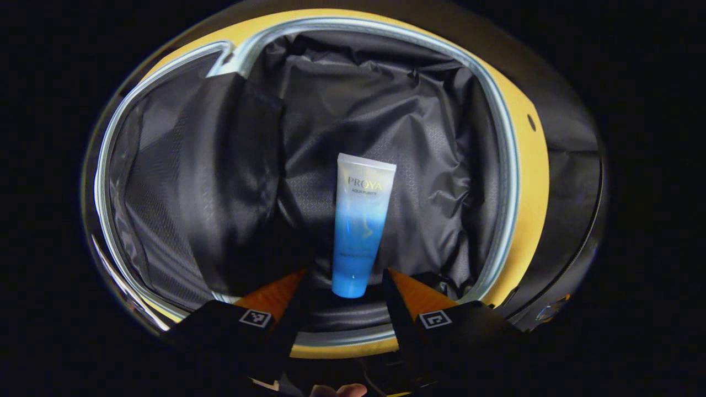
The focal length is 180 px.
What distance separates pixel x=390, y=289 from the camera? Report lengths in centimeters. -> 11 centimeters
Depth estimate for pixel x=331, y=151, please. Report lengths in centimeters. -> 13 centimeters
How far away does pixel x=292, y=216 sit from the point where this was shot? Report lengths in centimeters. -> 13 centimeters
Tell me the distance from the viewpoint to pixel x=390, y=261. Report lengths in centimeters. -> 16 centimeters
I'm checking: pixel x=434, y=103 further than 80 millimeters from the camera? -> yes
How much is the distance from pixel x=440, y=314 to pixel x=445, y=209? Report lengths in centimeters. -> 13 centimeters
